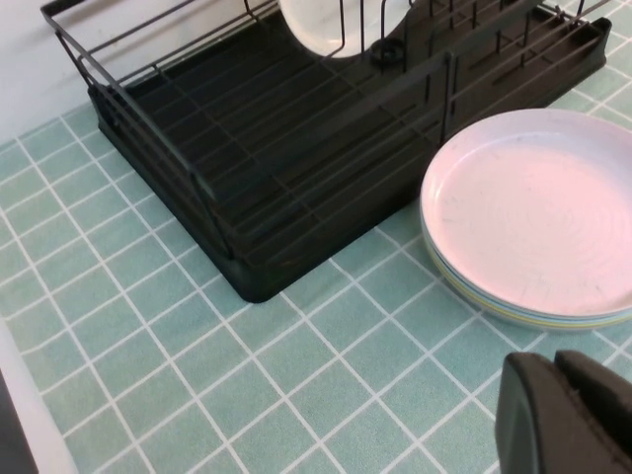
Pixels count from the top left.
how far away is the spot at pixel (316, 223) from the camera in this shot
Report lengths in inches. 18.7 inches
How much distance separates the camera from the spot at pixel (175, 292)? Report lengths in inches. 18.1 inches
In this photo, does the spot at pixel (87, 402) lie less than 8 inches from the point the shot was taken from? no
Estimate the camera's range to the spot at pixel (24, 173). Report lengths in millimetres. 554 millimetres
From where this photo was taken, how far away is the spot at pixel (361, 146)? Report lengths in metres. 0.529 metres
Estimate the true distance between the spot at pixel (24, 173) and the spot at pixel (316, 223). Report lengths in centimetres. 28.3 centimetres
